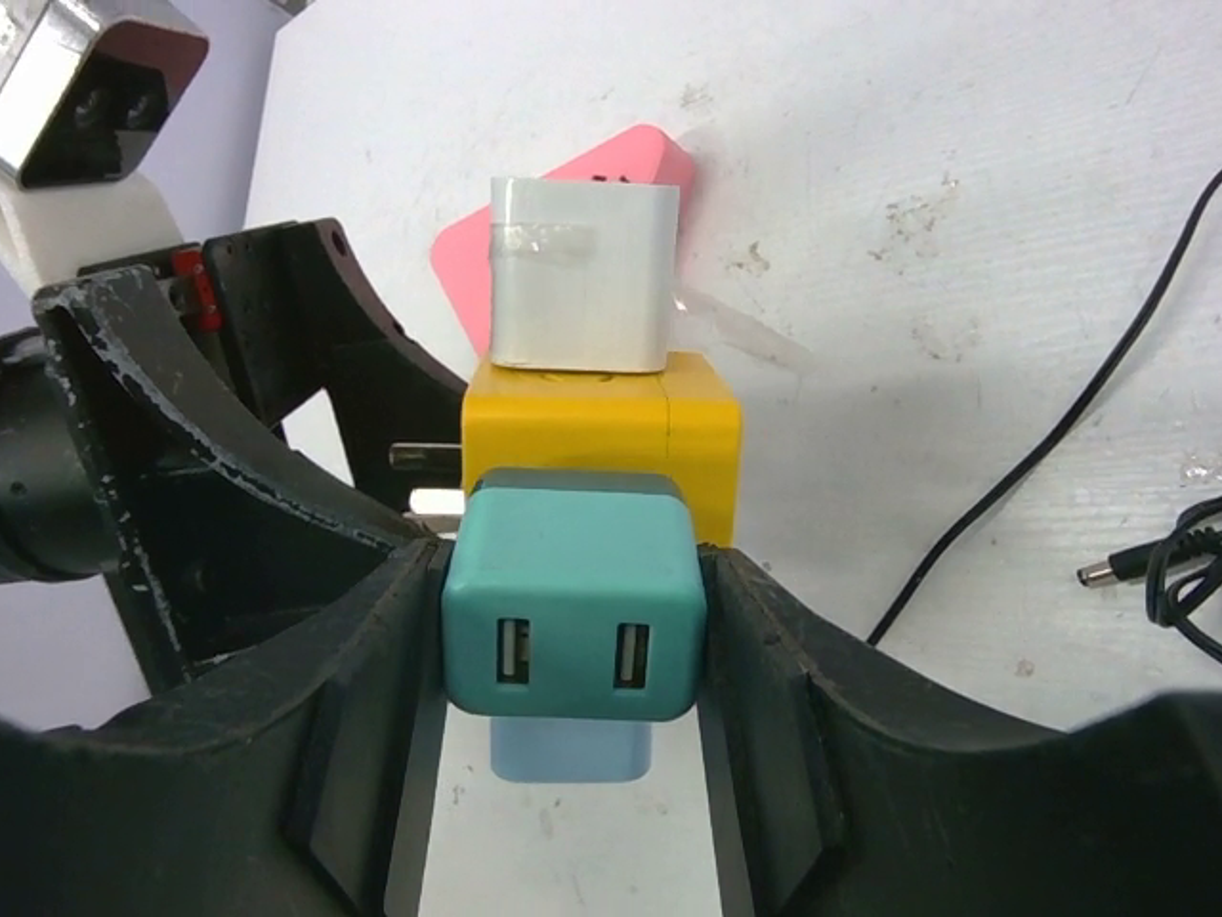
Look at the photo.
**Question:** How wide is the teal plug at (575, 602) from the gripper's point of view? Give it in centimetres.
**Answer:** 3.8 centimetres

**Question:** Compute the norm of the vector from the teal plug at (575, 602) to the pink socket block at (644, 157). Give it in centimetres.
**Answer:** 28.2 centimetres

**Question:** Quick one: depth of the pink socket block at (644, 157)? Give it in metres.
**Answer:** 0.358 metres

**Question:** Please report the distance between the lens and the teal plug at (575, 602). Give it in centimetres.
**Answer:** 12.1 centimetres

